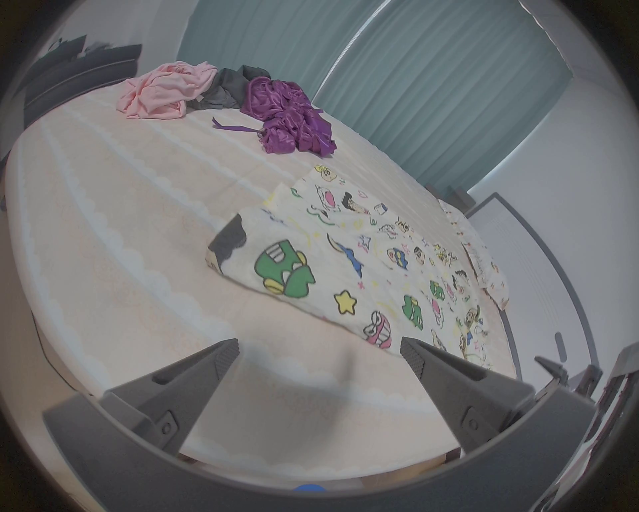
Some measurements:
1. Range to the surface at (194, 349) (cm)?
about 8.8cm
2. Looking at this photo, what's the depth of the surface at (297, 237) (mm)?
about 148mm
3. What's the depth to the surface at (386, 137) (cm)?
about 120.9cm
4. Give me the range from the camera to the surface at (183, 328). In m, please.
about 0.090m
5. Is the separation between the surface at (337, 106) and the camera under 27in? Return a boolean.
false
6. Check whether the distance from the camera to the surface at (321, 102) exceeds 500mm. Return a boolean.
true
